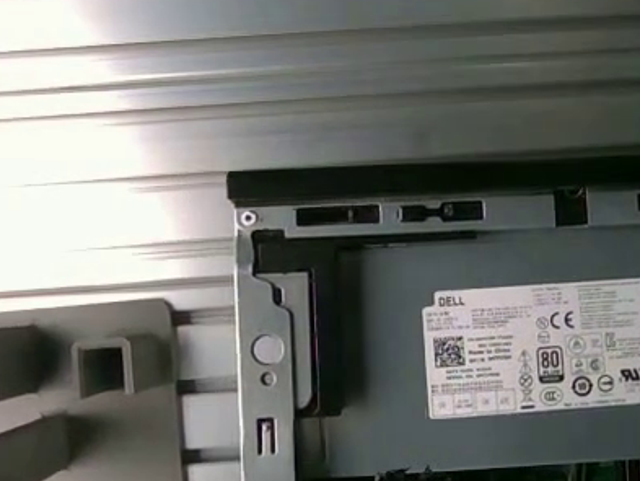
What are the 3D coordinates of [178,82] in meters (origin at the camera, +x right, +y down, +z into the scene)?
(-0.081, -0.091, 0.386)

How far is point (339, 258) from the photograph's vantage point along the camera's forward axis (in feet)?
0.698

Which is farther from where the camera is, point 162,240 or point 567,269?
point 162,240

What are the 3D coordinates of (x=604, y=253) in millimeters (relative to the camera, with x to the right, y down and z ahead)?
(96, 4, 211)

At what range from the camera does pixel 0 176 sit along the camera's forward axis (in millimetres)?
387

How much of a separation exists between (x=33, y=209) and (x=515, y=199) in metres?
0.289

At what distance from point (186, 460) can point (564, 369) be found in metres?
0.239

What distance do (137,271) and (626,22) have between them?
1.053 feet

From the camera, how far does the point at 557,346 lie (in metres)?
0.209

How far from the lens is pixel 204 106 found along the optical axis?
1.258 ft

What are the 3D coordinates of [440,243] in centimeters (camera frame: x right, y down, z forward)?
(4.0, 0.1, 21.4)

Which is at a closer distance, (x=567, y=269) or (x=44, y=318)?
(x=567, y=269)

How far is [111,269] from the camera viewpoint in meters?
0.378

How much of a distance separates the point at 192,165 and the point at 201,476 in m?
0.178

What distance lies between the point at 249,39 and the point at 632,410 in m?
0.288

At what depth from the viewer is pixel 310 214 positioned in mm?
208

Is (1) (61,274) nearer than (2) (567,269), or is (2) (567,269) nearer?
(2) (567,269)

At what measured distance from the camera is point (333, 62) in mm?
381

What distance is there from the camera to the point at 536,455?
20.7 centimetres

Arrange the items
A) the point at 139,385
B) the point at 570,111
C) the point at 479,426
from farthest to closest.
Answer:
1. the point at 570,111
2. the point at 139,385
3. the point at 479,426

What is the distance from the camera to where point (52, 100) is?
0.389 meters

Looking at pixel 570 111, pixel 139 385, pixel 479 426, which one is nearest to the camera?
pixel 479 426

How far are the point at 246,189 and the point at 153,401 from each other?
0.672 ft
